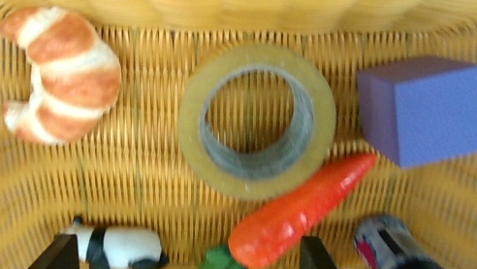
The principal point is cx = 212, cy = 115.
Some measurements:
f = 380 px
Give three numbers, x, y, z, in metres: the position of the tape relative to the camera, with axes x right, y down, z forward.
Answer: (0.040, 0.044, 0.281)
